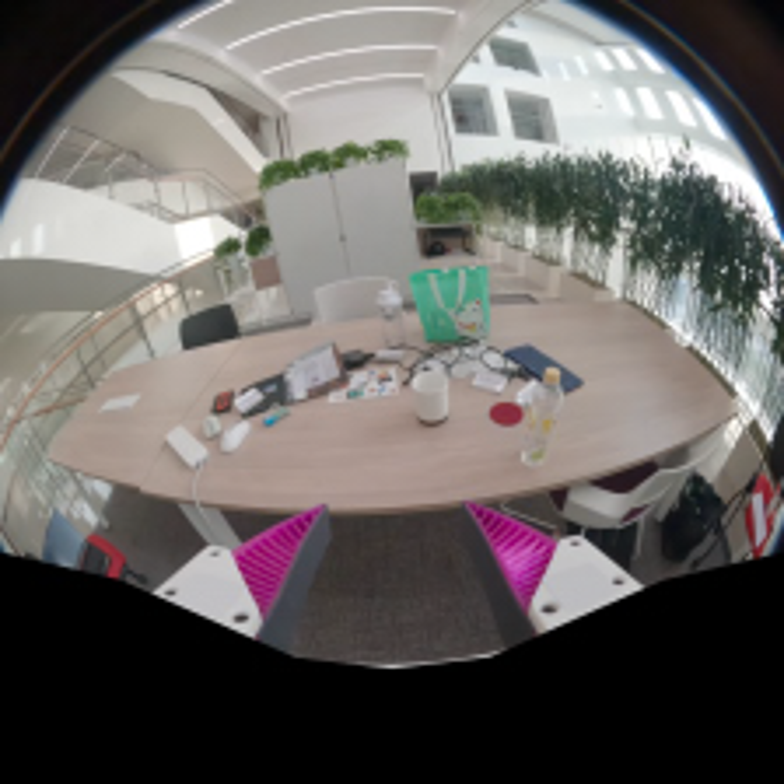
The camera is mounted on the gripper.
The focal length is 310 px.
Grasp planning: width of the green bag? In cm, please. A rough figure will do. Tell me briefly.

26 cm

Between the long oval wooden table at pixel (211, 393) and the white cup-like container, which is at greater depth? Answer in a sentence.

It would be the long oval wooden table.

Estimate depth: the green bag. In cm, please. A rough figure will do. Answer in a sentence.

The depth is 101 cm.

